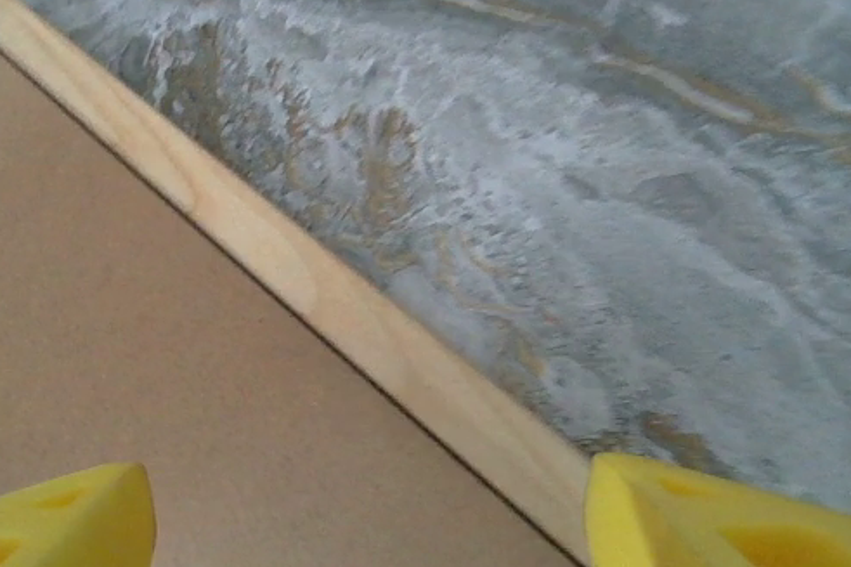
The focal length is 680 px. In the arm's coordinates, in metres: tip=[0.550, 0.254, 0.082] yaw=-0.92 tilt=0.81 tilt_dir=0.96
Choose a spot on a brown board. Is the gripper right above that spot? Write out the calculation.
Brown board: pixel (21, 321)
Where the gripper would land: (439, 479)
Offset right in the image ≈ -0.110 m
Offset up in the image ≈ 0.040 m
Image right, in the arm's axes = (cos(yaw), sin(yaw)) = (cos(-0.92), sin(-0.92)) = (0.606, -0.796)
Image up, in the arm's axes = (-sin(yaw), cos(yaw)) = (0.796, 0.606)
Move = offset right · image right + offset up · image up = -0.110 · (0.606, -0.796) + 0.040 · (0.796, 0.606) = (-0.035, 0.112) m
New position = tip + move = (0.550, 0.254) + (-0.035, 0.112) = (0.515, 0.366) m
Length of the move = √((-0.035)² + 0.112²) = 0.117 m
Lined up (within 0.02 m)? 0.117 ≥ 0.02, so no
